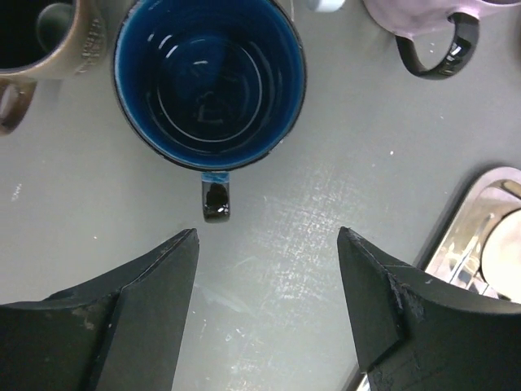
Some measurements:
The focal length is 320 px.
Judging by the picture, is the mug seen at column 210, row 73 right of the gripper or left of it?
left
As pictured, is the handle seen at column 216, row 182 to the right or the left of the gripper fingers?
left
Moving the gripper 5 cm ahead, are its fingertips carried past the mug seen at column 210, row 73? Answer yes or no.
No
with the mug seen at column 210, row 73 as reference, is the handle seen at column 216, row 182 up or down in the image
down
